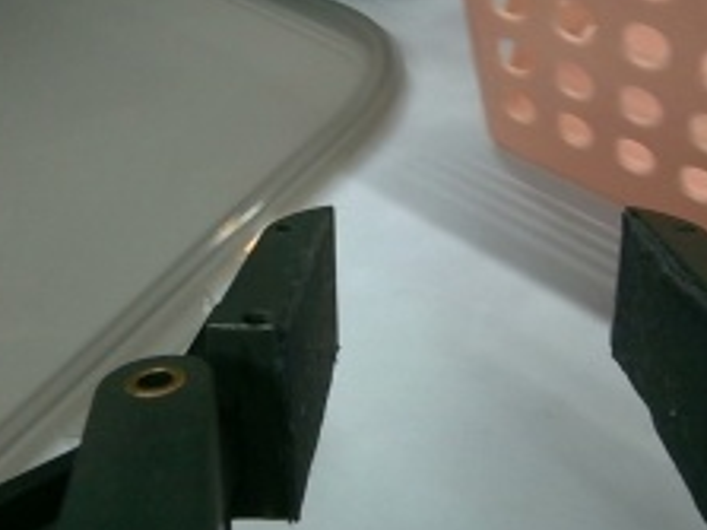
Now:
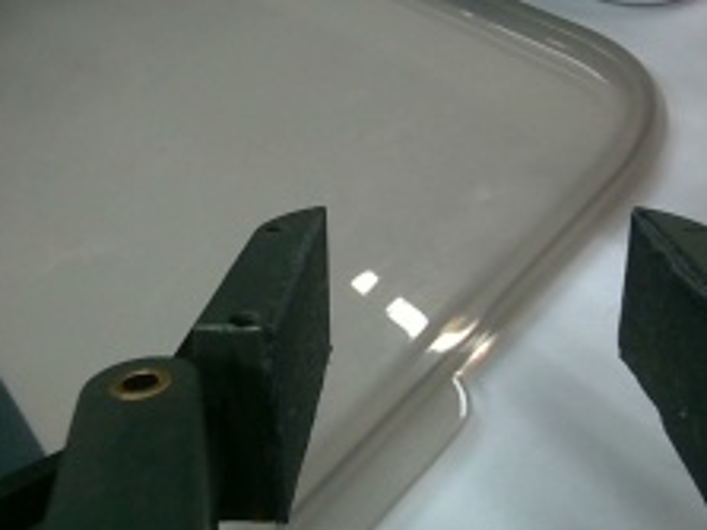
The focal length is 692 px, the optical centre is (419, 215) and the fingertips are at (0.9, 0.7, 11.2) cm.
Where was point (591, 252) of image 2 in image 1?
[332, 186]
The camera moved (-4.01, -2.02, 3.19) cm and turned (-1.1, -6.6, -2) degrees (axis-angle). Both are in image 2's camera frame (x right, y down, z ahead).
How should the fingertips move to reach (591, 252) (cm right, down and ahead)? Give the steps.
Match in image 1: (332, 186)
Lens distortion: small
With the camera's turn undone = (332, 186) rotated by (1.1, 6.6, 2) degrees = (413, 171)
Parallax in x = 413 - 591 = -178 px
Pixels from centre = 413 - 419 = -6 px
Depth = (focal length * move right - pixels from centre * move ahead) / parallax = (692 * (-4.01) - (-6) * 3.19) / (-178) = (-2774.92 - (-19.14)) / (-178) = -2755.78 / (-178) = 15.5 cm
Right of the camera = (x - centre x) * depth / focal length = (591 - 419) * 15.5 / 692 = 3.9 cm
Down from the camera = (y - centre y) * depth / focal length = (252 - 215) * 15.5 / 692 = 0.8 cm
Offset = (right, down, depth) - fingertips = (3.9, 0.8, 15.5) - (0.9, 0.7, 11.2) = (3.0, 0.1, 4.3) cm
Would closing now pinch that exact spot? no
